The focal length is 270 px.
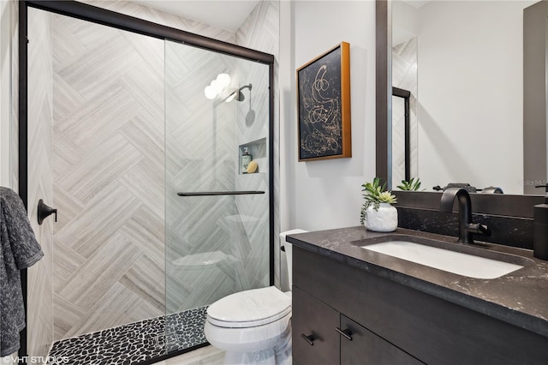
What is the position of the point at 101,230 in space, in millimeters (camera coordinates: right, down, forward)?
(-1392, 390, 2154)

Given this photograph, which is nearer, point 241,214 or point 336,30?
point 336,30

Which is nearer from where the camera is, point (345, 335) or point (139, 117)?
point (345, 335)

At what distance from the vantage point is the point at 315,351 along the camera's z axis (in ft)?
3.15

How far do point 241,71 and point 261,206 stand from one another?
1.04 meters

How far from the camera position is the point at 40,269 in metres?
1.59

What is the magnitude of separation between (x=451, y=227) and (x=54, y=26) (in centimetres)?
287

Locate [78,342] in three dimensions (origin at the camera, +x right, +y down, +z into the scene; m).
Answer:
(-1.43, 1.17, 1.96)

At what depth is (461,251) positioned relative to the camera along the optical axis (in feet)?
2.97

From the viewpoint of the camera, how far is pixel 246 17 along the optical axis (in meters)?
2.47

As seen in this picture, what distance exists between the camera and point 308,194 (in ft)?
6.20

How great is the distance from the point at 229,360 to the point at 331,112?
1480mm

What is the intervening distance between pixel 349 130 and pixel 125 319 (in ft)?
7.49

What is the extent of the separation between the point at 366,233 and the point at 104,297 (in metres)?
2.14

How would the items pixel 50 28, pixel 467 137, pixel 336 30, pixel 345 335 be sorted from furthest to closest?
pixel 50 28, pixel 336 30, pixel 467 137, pixel 345 335

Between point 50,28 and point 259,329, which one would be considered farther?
point 50,28

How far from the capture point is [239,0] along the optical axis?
2238 millimetres

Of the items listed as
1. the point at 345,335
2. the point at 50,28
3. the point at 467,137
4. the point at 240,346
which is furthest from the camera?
the point at 50,28

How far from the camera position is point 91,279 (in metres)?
2.11

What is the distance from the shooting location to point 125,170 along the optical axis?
2.23 m

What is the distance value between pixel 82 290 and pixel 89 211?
61 centimetres

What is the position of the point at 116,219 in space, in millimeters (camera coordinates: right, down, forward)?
(-1302, 307, 2201)

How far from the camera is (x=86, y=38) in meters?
2.11
